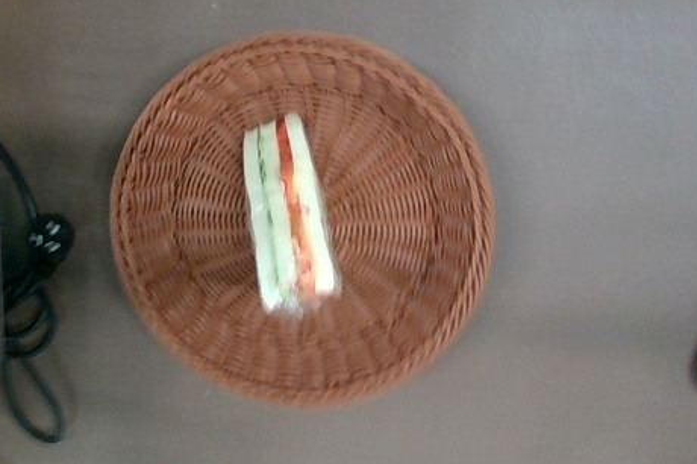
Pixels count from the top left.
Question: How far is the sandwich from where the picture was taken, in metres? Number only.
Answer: 0.406

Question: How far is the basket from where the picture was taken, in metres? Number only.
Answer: 0.483

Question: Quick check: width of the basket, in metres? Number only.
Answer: 0.293

